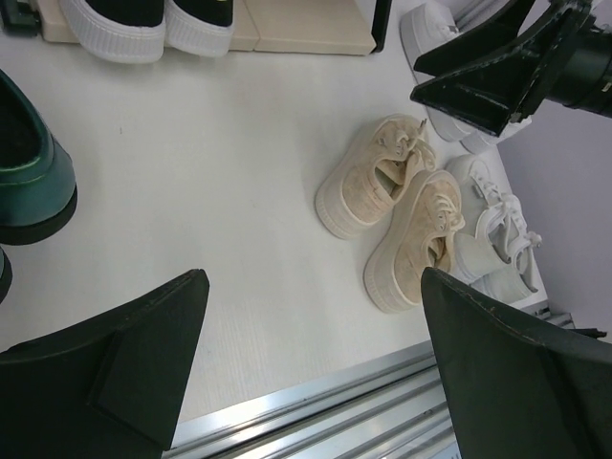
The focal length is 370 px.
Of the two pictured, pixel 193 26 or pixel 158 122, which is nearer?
pixel 193 26

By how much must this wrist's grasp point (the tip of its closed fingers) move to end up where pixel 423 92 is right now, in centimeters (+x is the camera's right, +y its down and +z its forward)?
(9.3, -13.4, 16.2)

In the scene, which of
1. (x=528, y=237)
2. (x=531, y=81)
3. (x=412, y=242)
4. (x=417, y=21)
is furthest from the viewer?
(x=417, y=21)

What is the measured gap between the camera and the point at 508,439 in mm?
83

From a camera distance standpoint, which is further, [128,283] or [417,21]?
[417,21]

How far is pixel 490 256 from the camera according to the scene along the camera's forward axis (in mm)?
529

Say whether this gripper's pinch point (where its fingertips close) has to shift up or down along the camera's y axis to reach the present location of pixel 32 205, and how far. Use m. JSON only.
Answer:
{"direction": "up", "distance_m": 0.036}

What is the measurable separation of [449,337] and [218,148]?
0.35 metres

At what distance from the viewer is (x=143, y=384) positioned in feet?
0.31

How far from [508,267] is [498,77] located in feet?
1.13

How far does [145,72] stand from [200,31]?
0.266ft

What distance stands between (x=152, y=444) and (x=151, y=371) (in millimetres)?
20

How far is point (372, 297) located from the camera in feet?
1.54

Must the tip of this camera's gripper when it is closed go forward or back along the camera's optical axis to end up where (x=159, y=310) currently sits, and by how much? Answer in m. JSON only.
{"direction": "back", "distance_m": 0.044}

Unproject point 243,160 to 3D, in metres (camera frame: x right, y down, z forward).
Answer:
(-0.077, -0.080, 0.426)

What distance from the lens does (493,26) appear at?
0.34 m

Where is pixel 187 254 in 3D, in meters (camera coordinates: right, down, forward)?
(-0.119, 0.024, 0.360)

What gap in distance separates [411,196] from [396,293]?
155 mm

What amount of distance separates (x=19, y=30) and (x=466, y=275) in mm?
594

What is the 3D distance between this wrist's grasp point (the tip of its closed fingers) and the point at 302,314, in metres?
0.27

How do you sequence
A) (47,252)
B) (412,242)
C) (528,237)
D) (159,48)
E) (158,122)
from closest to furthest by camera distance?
(47,252) < (159,48) < (158,122) < (412,242) < (528,237)

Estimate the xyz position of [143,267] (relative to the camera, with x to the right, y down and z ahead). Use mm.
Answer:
(-150, 33, 334)

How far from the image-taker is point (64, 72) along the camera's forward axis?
34.3 cm

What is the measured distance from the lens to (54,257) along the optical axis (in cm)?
29.7

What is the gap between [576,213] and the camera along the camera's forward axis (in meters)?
0.75

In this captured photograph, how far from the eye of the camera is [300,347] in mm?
400

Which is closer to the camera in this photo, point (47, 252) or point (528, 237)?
point (47, 252)
